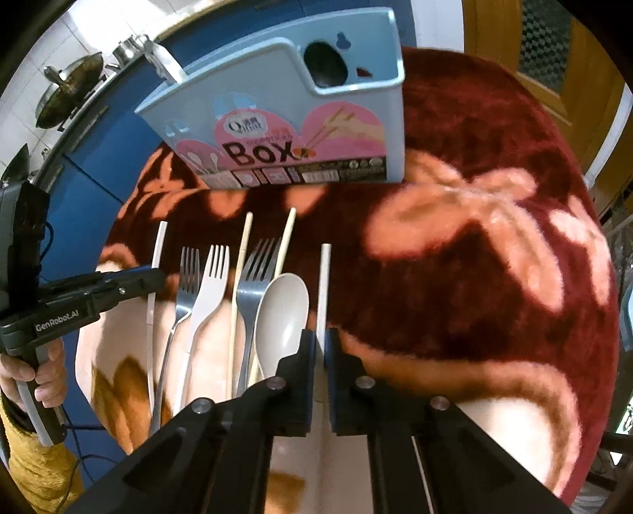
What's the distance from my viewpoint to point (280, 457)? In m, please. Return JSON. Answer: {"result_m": 0.109}
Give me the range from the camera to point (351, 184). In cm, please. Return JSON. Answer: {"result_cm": 16.1}
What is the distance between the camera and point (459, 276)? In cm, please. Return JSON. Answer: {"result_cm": 11.8}
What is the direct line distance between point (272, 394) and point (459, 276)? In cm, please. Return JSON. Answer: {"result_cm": 11.1}
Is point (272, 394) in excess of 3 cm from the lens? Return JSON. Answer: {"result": true}
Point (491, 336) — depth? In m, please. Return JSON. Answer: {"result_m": 0.102}
